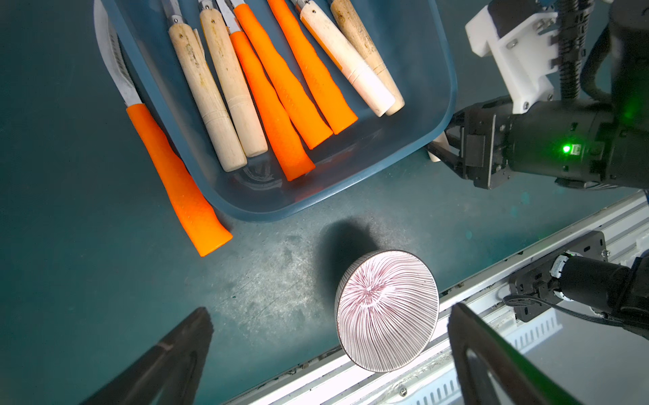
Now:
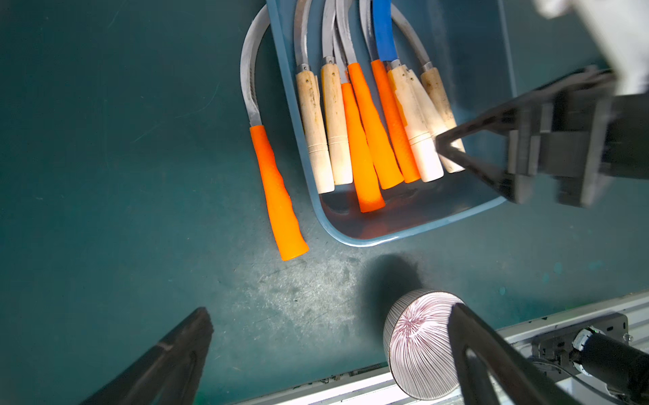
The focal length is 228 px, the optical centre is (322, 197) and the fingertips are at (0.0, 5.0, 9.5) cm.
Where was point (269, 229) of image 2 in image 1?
[180, 224]
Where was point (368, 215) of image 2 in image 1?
[297, 182]
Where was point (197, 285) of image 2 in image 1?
[109, 306]
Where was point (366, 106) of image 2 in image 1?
[267, 55]
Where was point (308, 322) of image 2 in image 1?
[254, 317]
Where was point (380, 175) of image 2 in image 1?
[302, 133]
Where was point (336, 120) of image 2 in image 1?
[228, 79]
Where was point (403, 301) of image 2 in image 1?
[352, 268]
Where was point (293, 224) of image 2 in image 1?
[207, 212]
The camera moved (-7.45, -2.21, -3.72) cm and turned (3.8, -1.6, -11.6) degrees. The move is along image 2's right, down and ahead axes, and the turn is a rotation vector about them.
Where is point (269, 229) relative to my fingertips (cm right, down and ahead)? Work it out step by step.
Same point in image 1: (180, 224)
Lens distortion: small
Without the rotation = (180, 224) rotated by (-3.8, 1.6, 11.6) degrees = (184, 210)
Shift in x = 184 - 269 = -85 px
Pixels from centre = 184 - 322 = -138 px
Depth = (focal length × move right - pixels from centre × move ahead) / shift = (228 × (-7.45) - (-138) × (-3.72)) / (-85) = (-1698.6 - 513.36) / (-85) = -2211.96 / (-85) = 26.0 cm
Right of the camera ≈ -6.0 cm
Down from the camera ≈ 3.4 cm
From the fingertips = (right, down, depth) - fingertips = (-6.0, 3.4, 26.0) - (0.0, 5.0, 9.5) = (-6.0, -1.6, 16.5) cm
If I closed now, would that point be between the fingertips? no
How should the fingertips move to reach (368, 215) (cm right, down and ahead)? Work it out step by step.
Same point in image 1: (297, 182)
Lens distortion: small
Without the rotation = (297, 182) rotated by (-3.8, 1.6, 11.6) degrees = (305, 193)
Shift in x = 305 - 368 = -63 px
Pixels from centre = 305 - 322 = -17 px
Depth = (focal length × move right - pixels from centre × move ahead) / shift = (228 × (-7.45) - (-17) × (-3.72)) / (-63) = (-1698.6 - 63.24) / (-63) = -1761.84 / (-63) = 28.0 cm
Right of the camera ≈ 5.7 cm
Down from the camera ≈ 2.0 cm
From the fingertips = (right, down, depth) - fingertips = (5.7, 2.0, 28.0) - (0.0, 5.0, 9.5) = (5.7, -3.0, 18.5) cm
If I closed now, would that point be between the fingertips? no
